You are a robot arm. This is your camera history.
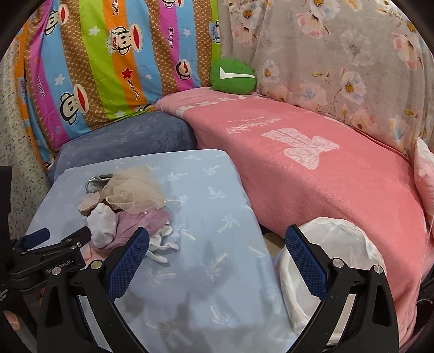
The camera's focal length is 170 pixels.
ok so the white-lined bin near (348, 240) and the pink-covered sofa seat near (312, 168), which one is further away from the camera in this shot the pink-covered sofa seat
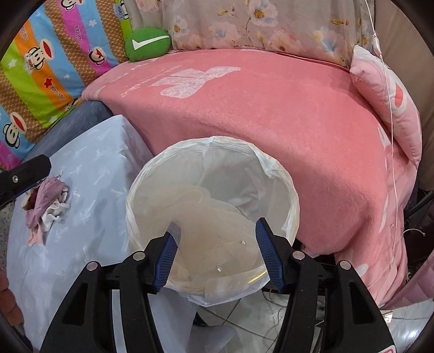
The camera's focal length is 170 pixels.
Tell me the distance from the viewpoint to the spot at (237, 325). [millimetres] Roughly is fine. 626 millimeters
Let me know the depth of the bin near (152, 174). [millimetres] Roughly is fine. 273 millimeters
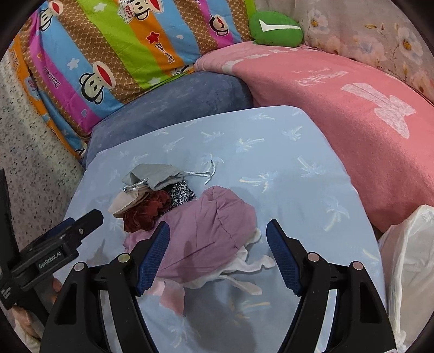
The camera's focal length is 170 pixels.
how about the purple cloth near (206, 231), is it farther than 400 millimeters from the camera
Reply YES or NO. NO
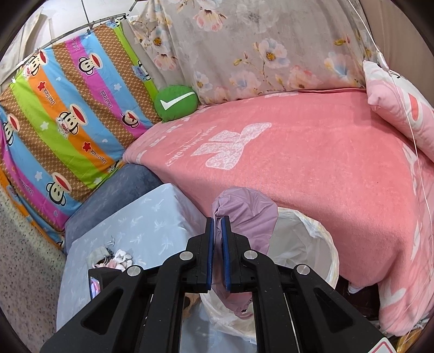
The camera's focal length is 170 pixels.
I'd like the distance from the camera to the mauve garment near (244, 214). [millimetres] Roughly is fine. 143 millimeters
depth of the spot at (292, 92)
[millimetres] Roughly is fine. 747 millimeters
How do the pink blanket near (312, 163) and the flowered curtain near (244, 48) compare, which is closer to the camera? the pink blanket
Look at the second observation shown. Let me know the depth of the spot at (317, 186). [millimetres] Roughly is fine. 240 millimeters
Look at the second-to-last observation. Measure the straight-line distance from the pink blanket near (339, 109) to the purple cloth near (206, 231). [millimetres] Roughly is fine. 363 millimeters
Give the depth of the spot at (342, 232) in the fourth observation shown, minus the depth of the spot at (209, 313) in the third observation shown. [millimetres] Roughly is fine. 89 millimeters
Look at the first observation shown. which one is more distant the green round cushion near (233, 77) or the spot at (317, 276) the green round cushion near (233, 77)
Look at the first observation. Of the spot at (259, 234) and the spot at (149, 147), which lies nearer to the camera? the spot at (259, 234)
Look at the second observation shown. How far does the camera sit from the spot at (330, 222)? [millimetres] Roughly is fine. 254 millimeters
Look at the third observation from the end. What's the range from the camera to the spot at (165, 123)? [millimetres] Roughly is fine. 393 millimeters
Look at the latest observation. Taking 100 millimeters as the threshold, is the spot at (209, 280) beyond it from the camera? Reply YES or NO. NO
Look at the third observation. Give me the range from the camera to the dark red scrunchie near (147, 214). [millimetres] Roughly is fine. 198 millimeters
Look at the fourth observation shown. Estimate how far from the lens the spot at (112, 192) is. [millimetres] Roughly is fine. 826 millimeters
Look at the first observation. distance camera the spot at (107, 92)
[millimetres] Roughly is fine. 699 millimeters
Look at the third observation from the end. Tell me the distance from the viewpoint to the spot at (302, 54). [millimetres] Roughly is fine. 556 millimeters
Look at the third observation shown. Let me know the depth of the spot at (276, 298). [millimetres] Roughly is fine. 143 millimeters
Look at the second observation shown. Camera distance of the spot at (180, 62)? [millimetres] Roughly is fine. 620 millimeters
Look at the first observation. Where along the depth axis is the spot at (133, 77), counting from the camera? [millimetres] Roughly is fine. 755 millimeters
